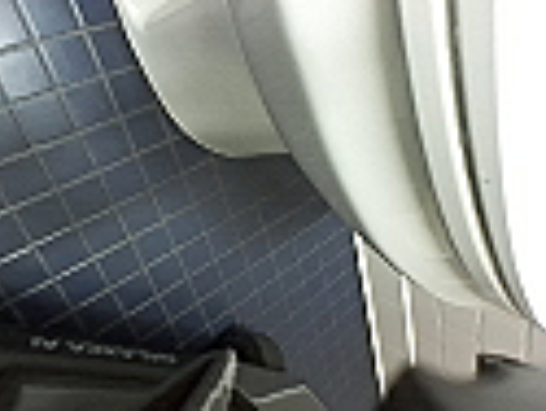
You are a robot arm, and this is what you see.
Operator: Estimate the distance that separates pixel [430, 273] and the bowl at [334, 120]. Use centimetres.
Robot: 12.5cm
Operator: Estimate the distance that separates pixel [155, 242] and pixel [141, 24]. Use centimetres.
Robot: 29.5cm
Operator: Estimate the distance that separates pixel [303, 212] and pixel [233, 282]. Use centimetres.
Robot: 19.3cm
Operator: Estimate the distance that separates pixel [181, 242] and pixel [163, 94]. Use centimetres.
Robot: 22.3cm
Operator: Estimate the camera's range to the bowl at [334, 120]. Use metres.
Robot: 0.188m
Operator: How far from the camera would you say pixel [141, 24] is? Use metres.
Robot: 0.486m
